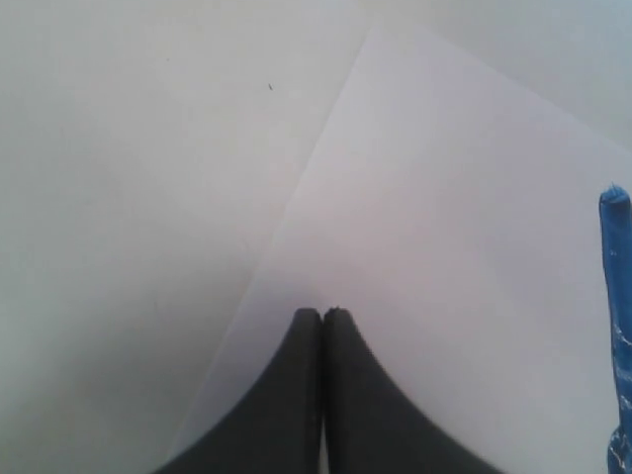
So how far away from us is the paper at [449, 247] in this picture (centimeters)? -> 16.4 centimeters
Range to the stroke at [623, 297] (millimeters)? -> 178 millimeters
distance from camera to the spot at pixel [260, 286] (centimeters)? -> 13.2 centimeters
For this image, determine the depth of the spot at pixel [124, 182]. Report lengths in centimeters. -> 13.2 centimeters
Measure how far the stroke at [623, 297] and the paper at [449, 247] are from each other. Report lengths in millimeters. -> 68 millimeters
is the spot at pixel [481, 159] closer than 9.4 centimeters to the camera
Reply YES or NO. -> NO
